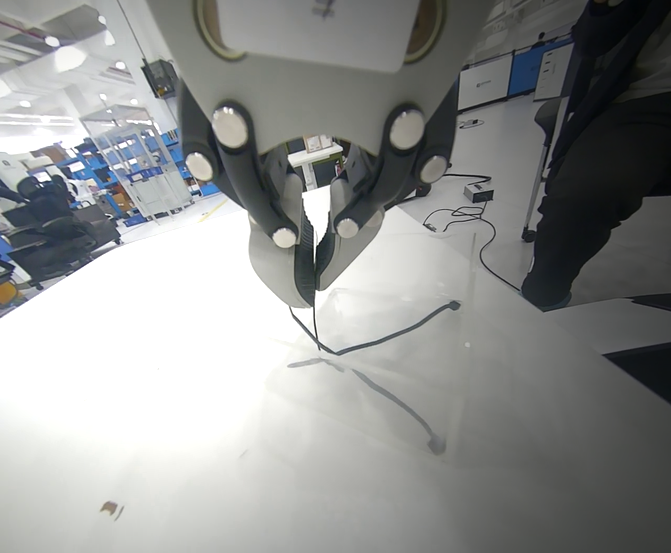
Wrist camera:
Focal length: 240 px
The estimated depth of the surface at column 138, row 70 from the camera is 408.1 cm.
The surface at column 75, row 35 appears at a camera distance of 393.4 cm.
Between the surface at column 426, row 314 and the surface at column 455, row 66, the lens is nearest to the surface at column 455, row 66.
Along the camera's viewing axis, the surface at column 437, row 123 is 6.1 cm out.
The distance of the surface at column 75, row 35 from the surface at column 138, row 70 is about 117.5 cm.
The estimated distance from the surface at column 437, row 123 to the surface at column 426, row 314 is 10.0 cm.
